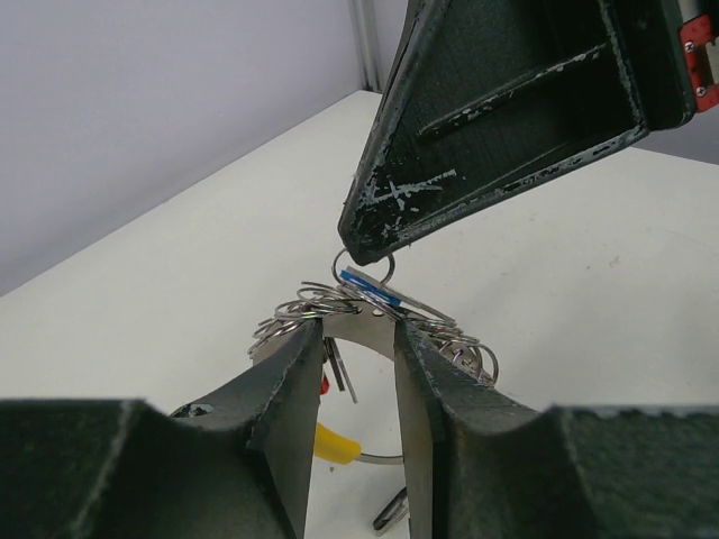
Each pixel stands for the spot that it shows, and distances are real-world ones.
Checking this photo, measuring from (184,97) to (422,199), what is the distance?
60.9cm

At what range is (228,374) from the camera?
1.269ft

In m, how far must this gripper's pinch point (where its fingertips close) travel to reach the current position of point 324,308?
0.020

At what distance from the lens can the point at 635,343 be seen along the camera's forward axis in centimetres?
34.0

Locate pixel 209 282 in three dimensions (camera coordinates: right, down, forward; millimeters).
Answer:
(-165, 9, 481)

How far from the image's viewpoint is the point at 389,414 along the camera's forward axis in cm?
33.3

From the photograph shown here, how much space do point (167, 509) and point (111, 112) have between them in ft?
2.108

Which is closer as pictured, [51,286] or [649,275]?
[649,275]

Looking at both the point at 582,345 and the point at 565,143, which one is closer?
the point at 565,143

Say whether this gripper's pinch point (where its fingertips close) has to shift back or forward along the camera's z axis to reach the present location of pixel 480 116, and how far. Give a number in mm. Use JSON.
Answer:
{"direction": "back", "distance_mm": 34}

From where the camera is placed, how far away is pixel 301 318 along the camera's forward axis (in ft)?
0.516

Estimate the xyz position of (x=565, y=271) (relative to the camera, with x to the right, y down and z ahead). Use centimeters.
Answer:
(19.0, -0.2, 40.6)

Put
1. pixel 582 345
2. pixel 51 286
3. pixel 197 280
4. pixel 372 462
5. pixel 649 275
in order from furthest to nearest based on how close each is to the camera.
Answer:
pixel 51 286, pixel 197 280, pixel 649 275, pixel 582 345, pixel 372 462

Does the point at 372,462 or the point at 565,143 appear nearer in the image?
the point at 565,143

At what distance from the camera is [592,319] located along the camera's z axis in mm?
362

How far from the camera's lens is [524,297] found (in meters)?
0.392

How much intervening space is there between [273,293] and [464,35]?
36.8 centimetres

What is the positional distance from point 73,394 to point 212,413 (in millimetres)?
417

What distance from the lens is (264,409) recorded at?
0.243 ft

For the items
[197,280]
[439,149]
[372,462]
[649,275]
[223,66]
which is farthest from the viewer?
[223,66]

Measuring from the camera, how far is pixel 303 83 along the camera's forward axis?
2.441 ft

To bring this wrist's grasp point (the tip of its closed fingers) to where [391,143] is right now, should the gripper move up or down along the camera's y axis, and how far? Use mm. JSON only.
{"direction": "up", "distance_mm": 52}

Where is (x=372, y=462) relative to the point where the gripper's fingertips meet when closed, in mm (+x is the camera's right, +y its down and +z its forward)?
(9, 115, 160)

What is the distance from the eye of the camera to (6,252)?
0.539m

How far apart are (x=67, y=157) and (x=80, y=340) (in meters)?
0.248

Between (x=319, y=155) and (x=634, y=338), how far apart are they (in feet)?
1.530

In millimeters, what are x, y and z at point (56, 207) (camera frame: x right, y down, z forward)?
(-389, -85, 558)
